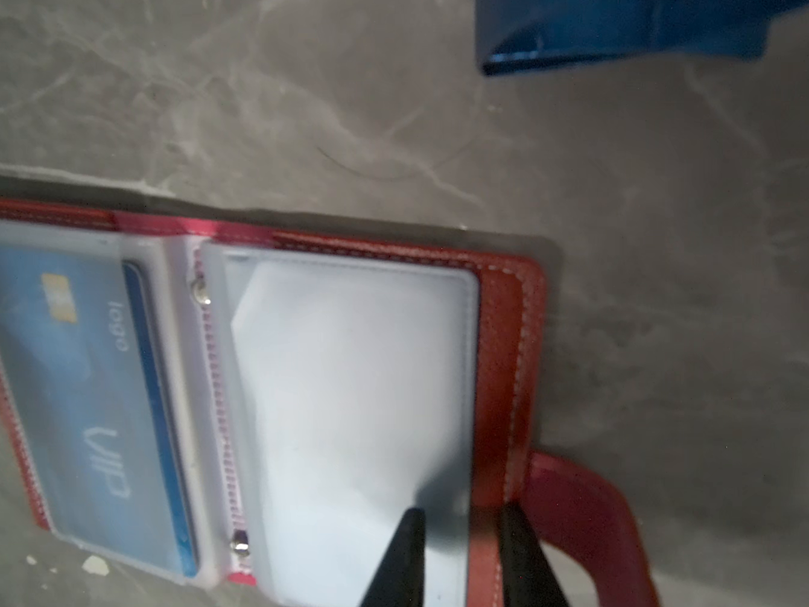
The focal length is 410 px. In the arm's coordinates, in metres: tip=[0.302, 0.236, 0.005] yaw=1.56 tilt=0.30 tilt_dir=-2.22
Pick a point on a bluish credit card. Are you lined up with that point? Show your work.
Bluish credit card: at (65, 304)
Where the gripper would land: (449, 532)
Gap right in the image ~ -0.086 m
Gap up in the image ~ 0.049 m
Image right, in the arm's axes = (cos(yaw), sin(yaw)) = (cos(1.56), sin(1.56)) = (0.011, 1.000)
Image up, in the arm's axes = (-sin(yaw), cos(yaw)) = (-1.000, 0.011)
Move = gap right * image right + gap up * image up = -0.086 * (0.011, 1.000) + 0.049 * (-1.000, 0.011) = (-0.050, -0.085) m
New position = tip + move = (0.302, 0.236) + (-0.050, -0.085) = (0.252, 0.151) m
Length of the move = sqrt((-0.050)**2 + (-0.085)**2) = 0.099 m
Lined up (within 0.02 m)? 0.099 >= 0.02, so no
